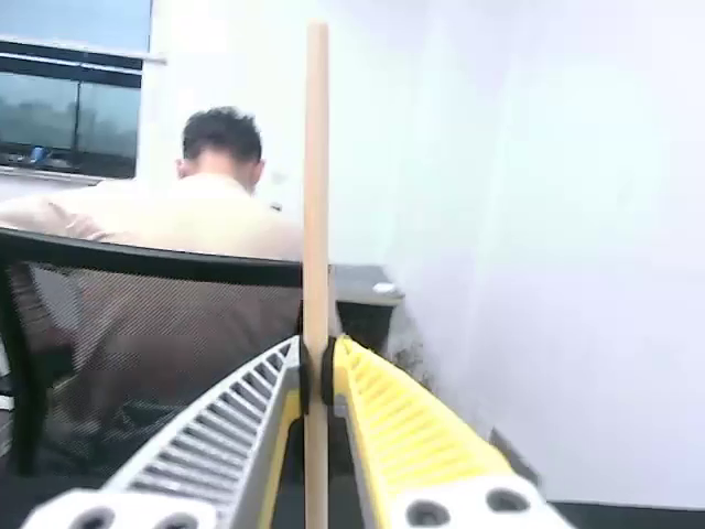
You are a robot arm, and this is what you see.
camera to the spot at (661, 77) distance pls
118.4 cm, roughly.
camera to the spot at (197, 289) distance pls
70.2 cm, roughly.
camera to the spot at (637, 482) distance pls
113.2 cm, roughly.
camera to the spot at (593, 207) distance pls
134.7 cm, roughly.
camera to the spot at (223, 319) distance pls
71.7 cm, roughly.
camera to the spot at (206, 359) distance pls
72.3 cm, roughly.
